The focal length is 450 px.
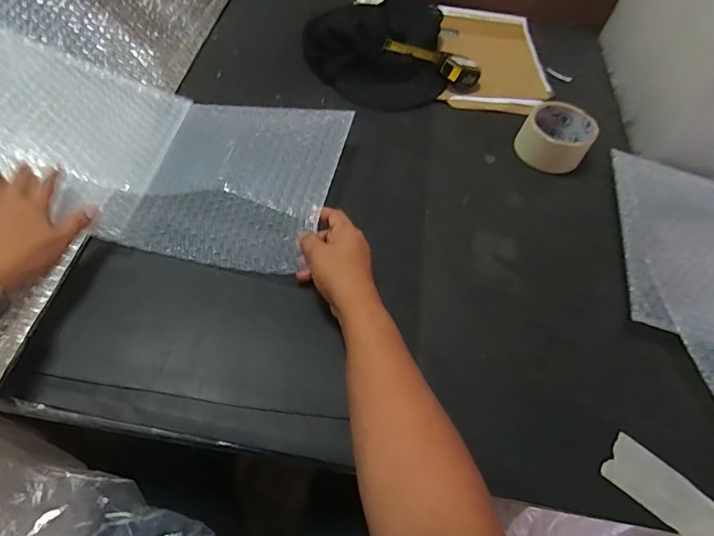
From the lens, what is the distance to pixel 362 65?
633 millimetres

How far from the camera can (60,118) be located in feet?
1.615

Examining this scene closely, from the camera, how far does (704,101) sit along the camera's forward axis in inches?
22.27

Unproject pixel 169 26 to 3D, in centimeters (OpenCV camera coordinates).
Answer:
(-28.2, -36.2, 65.8)

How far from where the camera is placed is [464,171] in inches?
23.37

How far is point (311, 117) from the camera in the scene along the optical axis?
0.554 meters

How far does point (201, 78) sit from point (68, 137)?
219 mm

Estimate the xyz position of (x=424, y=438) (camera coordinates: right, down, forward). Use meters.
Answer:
(0.046, 0.117, 0.315)

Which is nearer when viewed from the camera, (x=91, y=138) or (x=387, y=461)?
(x=387, y=461)

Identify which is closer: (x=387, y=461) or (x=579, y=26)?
(x=387, y=461)

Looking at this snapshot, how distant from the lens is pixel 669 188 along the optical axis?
1.943ft

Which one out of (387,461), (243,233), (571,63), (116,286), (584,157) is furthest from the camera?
(571,63)

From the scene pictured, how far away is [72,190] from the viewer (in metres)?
0.461

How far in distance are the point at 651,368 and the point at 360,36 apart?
1.701 feet

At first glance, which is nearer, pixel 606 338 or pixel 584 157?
pixel 606 338

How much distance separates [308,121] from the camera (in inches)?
21.61

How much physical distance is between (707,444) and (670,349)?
0.085 m

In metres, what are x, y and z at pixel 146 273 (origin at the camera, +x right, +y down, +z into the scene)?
(-0.218, 0.006, 0.452)

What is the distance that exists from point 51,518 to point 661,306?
1.891ft

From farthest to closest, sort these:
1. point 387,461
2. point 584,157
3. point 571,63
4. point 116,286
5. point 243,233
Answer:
point 571,63, point 584,157, point 243,233, point 116,286, point 387,461

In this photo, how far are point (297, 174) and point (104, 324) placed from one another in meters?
0.248

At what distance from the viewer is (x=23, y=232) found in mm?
367

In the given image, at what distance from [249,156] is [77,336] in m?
0.252
